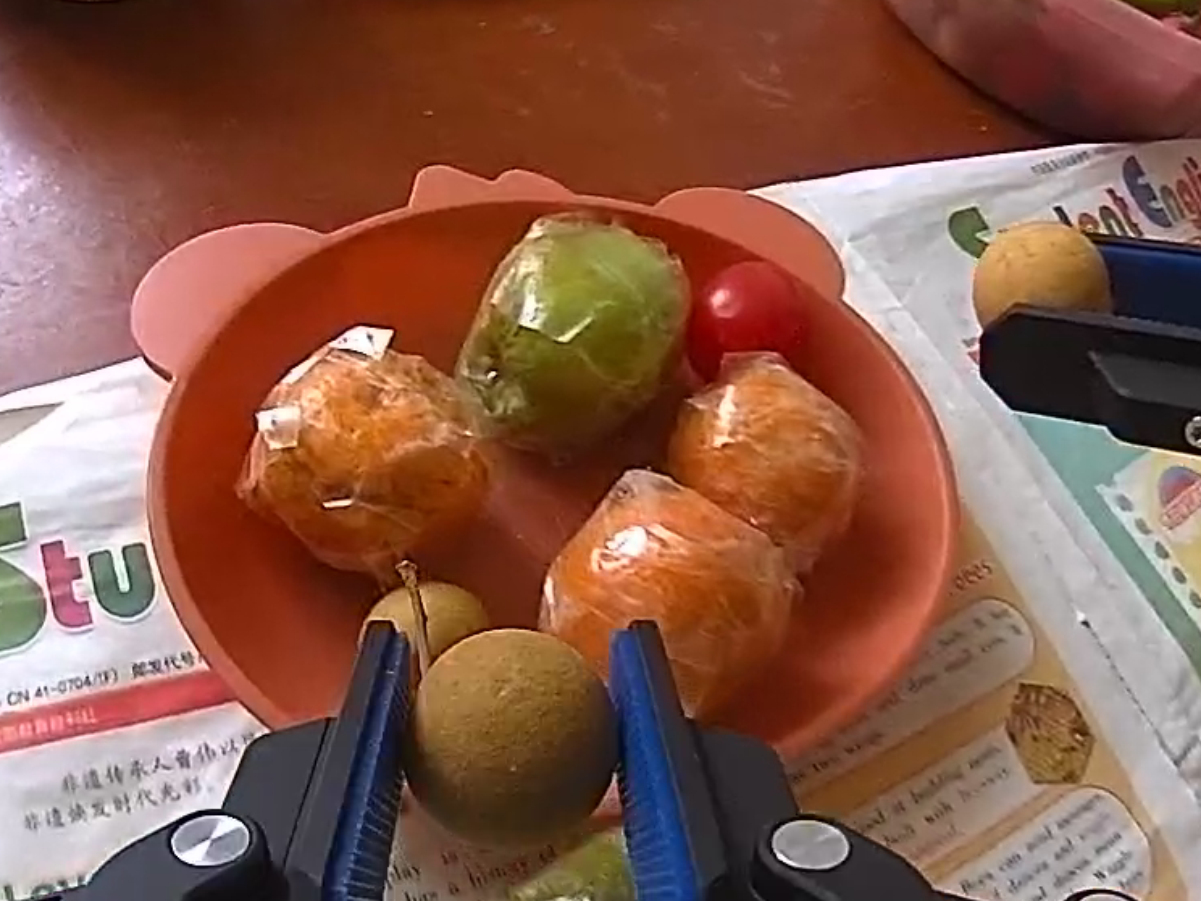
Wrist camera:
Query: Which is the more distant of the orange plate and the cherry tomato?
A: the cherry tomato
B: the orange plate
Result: A
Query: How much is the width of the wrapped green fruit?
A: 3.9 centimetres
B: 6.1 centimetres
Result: A
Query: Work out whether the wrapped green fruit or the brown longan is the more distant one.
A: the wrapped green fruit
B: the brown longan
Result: A
